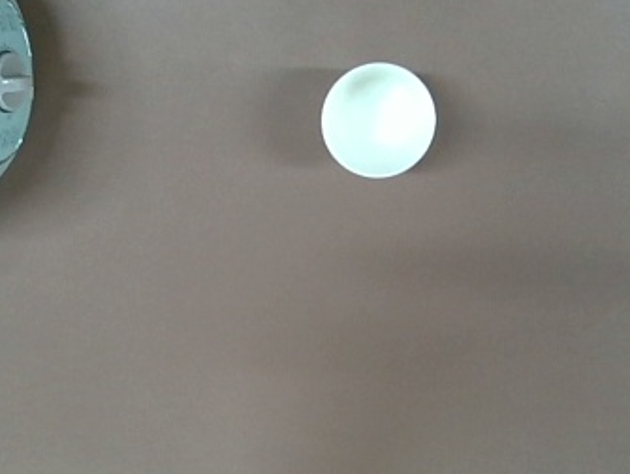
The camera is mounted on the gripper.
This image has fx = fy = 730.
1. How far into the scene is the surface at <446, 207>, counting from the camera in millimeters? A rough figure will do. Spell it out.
Five hundred ninety-six millimetres
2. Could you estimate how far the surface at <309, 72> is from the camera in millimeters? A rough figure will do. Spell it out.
Five hundred seventy millimetres
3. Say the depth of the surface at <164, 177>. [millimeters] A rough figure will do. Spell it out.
Five hundred ninety-eight millimetres
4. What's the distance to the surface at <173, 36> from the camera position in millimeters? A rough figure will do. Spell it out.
Five hundred sixty-six millimetres
